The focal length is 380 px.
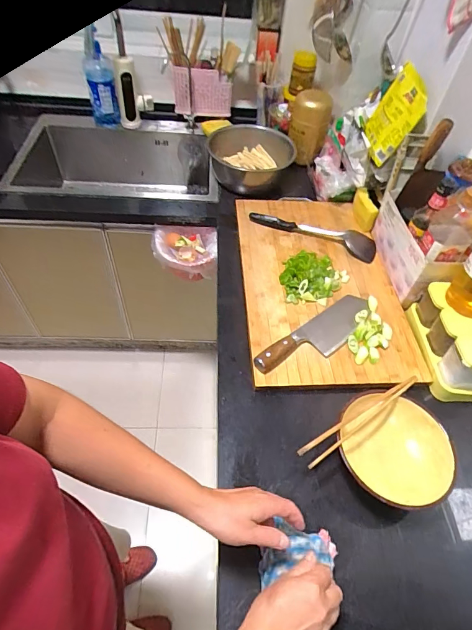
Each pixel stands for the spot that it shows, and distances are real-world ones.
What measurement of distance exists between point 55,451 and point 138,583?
922mm

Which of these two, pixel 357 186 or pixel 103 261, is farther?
pixel 103 261

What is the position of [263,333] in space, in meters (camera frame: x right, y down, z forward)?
(0.054, 0.037, 0.737)

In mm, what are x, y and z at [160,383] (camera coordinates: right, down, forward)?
(-291, 262, 1458)

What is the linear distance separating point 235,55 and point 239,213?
48.9 cm

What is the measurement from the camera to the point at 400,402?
627 mm

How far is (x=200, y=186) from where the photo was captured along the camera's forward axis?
4.076 ft

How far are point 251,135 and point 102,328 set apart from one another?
853 mm

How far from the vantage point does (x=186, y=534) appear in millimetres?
1159

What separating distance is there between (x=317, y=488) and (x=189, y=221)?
683mm

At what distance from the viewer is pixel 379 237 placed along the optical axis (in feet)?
2.909

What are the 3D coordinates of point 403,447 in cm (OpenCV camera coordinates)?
(26.8, 21.1, 60.6)

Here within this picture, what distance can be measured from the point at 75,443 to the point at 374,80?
1.018 m

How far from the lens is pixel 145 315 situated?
140.4cm

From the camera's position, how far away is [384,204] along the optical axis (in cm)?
86.6

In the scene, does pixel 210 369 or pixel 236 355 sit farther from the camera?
pixel 210 369

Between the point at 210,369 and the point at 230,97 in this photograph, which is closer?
the point at 230,97

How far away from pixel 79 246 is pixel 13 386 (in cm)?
102.8

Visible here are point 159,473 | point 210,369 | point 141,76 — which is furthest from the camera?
point 210,369

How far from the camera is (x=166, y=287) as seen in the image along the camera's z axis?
4.362 ft

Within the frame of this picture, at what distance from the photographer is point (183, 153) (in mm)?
1168

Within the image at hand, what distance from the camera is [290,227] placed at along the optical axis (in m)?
0.913

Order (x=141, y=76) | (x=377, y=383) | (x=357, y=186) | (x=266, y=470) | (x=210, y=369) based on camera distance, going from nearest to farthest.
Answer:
(x=266, y=470)
(x=377, y=383)
(x=357, y=186)
(x=141, y=76)
(x=210, y=369)
